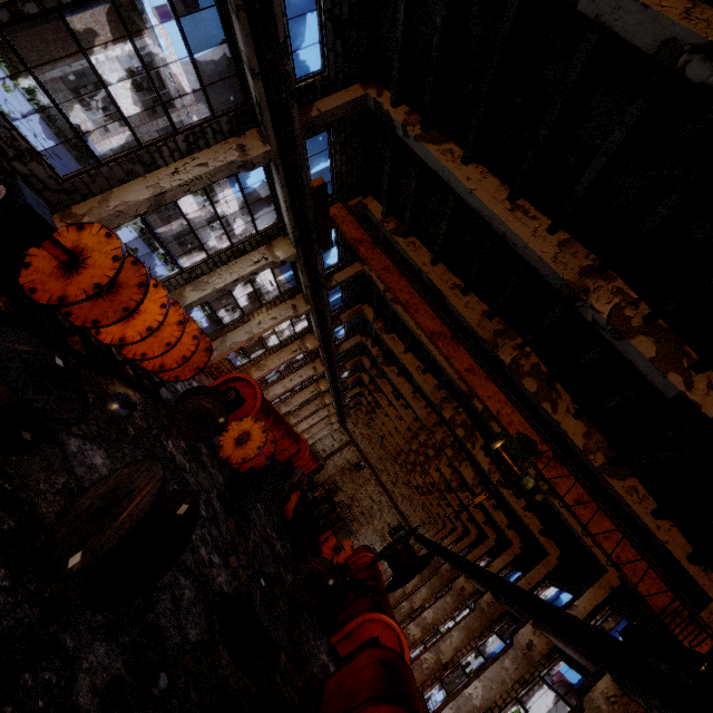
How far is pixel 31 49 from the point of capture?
2206cm

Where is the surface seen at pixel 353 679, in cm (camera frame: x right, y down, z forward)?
(-7, 799, 884)

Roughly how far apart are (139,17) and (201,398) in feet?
85.1

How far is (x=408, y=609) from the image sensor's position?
81.3 feet

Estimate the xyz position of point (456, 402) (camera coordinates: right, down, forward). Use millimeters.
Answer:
(5900, 2736, 21094)

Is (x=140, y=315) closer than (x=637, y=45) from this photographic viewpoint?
No

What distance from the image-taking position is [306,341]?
74.3 feet

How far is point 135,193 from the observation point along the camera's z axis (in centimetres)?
946

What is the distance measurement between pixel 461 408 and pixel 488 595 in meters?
9.33

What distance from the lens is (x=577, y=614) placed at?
13.3 meters

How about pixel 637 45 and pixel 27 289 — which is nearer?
pixel 637 45

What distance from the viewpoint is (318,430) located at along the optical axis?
141 ft

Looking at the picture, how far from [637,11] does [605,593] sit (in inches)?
677

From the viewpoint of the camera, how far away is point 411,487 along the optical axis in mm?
44875

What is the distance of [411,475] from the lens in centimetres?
4503

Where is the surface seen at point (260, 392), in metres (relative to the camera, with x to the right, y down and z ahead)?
(-4.30, 1.61, 15.89)

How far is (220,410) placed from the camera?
10.9 metres

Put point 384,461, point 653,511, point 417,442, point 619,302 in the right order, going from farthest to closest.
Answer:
point 384,461, point 417,442, point 653,511, point 619,302

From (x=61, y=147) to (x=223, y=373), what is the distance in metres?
16.3

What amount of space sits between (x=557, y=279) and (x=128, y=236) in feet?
88.0

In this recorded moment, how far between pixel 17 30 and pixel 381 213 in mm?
10921

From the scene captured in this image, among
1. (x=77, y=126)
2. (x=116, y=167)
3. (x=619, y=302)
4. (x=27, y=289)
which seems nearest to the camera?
(x=27, y=289)

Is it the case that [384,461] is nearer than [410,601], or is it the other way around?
[410,601]
